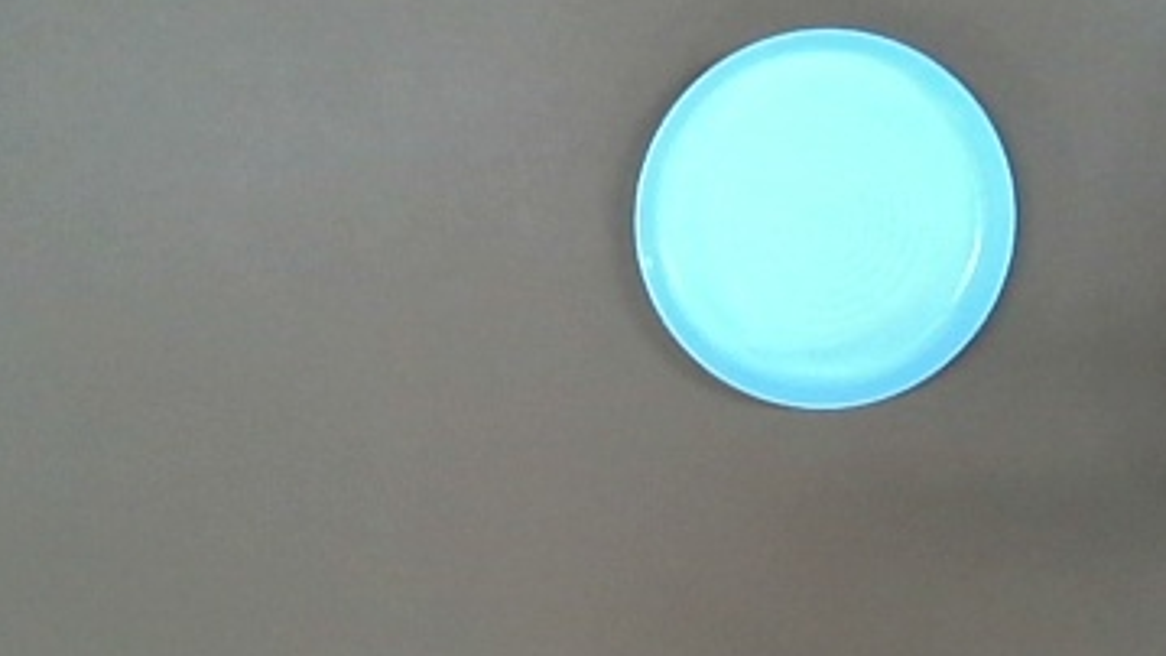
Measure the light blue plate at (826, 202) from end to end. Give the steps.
Actual span ≈ 18.7 cm
Edges: (634, 219), (1014, 219)
Apparent span = 1014 − 634 = 380 px
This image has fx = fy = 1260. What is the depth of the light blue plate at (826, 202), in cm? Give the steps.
Distance from the camera = focal length × actual span / apparent span = 1260 × 18.7 / 380 = 62.0 cm
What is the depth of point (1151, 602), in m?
0.66
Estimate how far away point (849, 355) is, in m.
0.64
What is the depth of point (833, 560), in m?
0.66
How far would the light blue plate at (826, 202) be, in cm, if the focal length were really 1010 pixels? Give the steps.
Distance from the camera = focal length × actual span / apparent span = 1010 × 18.7 / 380 = 49.7 cm
